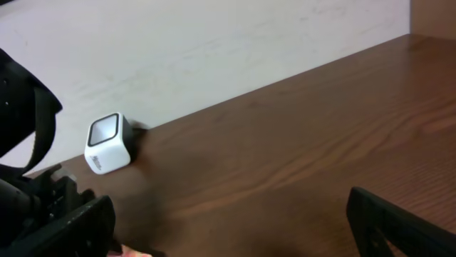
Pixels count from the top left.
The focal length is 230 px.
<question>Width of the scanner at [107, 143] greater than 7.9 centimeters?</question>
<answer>yes</answer>
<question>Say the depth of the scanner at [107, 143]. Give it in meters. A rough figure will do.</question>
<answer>0.48</answer>
